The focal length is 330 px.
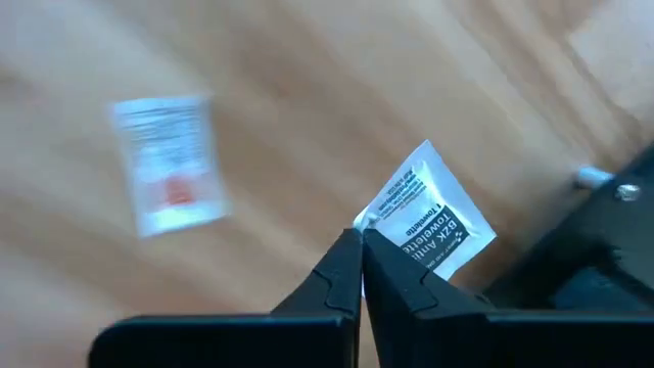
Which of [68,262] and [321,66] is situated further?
[68,262]

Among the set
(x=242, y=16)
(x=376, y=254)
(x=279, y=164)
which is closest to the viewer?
(x=376, y=254)

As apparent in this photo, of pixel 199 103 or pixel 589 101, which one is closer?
pixel 199 103

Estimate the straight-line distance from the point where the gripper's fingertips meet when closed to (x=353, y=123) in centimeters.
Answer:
7.1

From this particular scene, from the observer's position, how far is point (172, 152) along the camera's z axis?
0.509ft

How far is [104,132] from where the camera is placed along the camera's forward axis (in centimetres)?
14.9

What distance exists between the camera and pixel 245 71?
0.481 feet

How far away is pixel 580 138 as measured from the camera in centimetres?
17.9

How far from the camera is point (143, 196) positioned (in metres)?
0.162

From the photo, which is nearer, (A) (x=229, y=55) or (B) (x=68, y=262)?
(A) (x=229, y=55)

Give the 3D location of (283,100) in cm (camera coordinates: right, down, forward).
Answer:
(-2.2, -3.9, 15.3)

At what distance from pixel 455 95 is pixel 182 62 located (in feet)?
0.414

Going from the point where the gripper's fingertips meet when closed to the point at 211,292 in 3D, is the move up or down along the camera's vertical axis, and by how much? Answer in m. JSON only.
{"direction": "down", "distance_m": 0.042}

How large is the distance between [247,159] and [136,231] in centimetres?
6.9

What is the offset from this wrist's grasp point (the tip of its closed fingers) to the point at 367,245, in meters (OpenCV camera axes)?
(-0.001, -0.002, -0.019)

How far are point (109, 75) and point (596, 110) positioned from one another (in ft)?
0.777

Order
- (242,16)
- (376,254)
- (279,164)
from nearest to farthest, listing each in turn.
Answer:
(376,254), (242,16), (279,164)

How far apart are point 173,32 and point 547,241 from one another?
0.713 feet

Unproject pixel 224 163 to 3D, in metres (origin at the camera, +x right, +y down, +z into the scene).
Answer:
(-0.052, -0.011, 0.161)

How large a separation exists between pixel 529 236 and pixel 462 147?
7.6cm

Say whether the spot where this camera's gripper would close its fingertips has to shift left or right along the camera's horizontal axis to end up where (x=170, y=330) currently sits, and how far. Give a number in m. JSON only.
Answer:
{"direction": "left", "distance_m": 0.028}

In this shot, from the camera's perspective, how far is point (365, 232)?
104 mm

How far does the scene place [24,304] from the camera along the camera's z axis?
0.176 metres

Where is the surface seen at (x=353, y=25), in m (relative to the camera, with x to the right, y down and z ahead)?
(0.009, -0.070, 0.145)

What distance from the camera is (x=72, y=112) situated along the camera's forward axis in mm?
145

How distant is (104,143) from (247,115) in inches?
2.62

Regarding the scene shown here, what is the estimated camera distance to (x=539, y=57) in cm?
15.9
